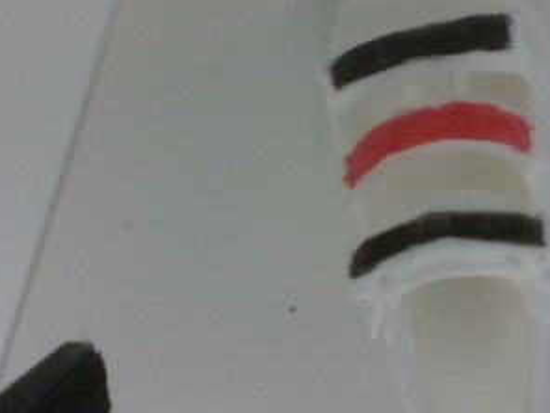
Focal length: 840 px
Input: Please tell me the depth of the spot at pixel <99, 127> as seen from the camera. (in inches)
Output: About 10.6 in.
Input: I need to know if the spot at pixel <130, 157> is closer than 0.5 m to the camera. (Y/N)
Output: Y.
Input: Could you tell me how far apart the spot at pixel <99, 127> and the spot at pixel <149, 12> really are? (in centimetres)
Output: About 4.0 cm.
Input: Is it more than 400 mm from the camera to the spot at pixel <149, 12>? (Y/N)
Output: N.
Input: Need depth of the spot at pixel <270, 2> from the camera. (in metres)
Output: About 0.246 m.
